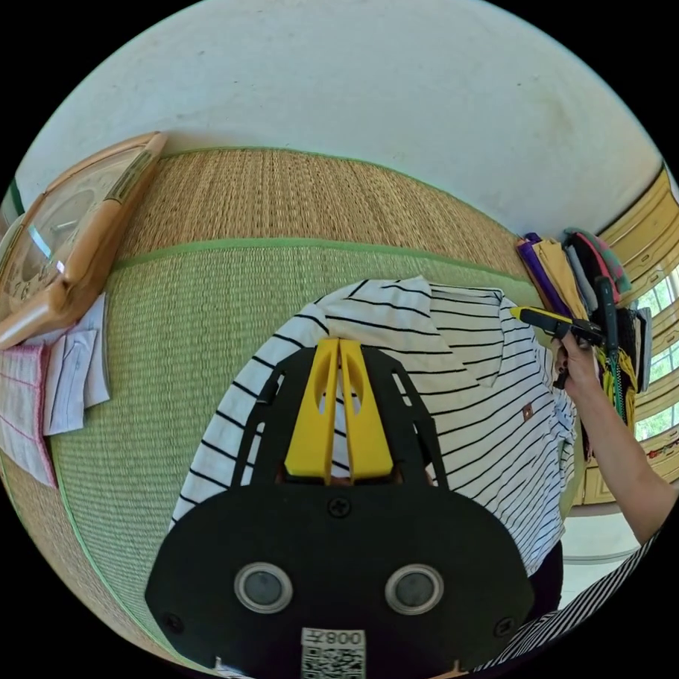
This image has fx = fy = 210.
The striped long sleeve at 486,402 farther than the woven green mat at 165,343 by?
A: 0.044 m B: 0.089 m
B
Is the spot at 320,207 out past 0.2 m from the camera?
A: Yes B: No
A
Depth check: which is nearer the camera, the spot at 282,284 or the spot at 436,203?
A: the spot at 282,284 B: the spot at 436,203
A
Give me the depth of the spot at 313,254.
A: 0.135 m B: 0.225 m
B
